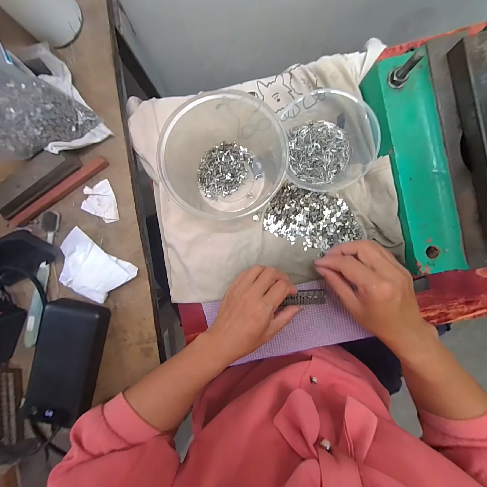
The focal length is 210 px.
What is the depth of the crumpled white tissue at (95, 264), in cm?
27.1
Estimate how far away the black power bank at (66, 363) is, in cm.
27.0
